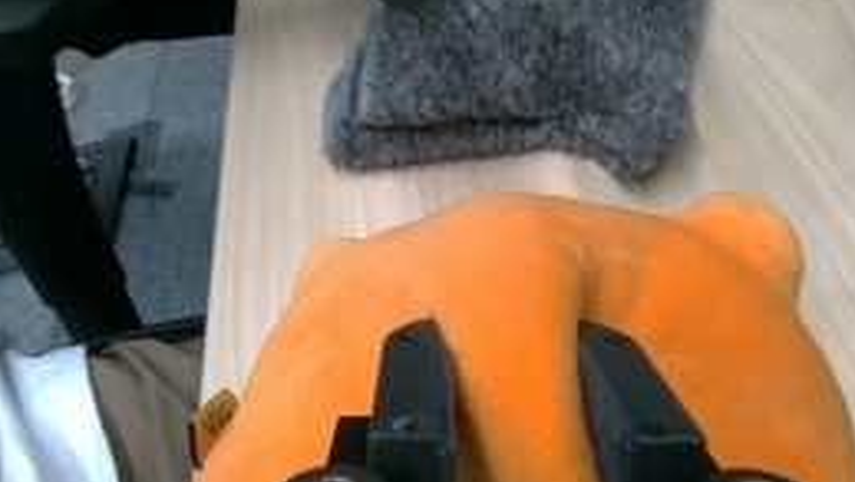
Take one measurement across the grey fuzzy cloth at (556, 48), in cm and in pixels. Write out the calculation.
Physical span ≈ 12.5 cm
Edge pixels: (361, 40), (691, 55)
Span in pixels = √((691 - 361)² + (55 - 40)²) = 330 px
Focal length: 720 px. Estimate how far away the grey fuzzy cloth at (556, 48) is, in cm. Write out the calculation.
Distance from the camera = focal length × physical span / span in pixels = 720 × 12.5 / 330 = 27.3 cm
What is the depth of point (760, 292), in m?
0.11
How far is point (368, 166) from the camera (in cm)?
28.1
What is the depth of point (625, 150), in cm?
23.8
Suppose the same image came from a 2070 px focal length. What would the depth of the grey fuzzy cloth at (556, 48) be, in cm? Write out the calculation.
Distance from the camera = focal length × physical span / span in pixels = 2070 × 12.5 / 330 = 78.4 cm
